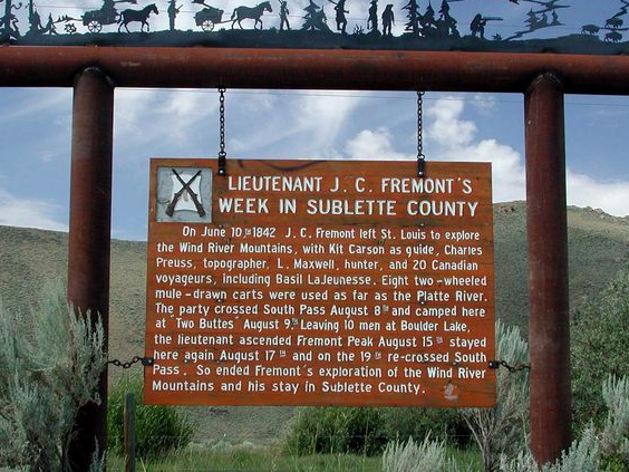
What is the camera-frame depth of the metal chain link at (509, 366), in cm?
670.7
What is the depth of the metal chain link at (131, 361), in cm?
649.6
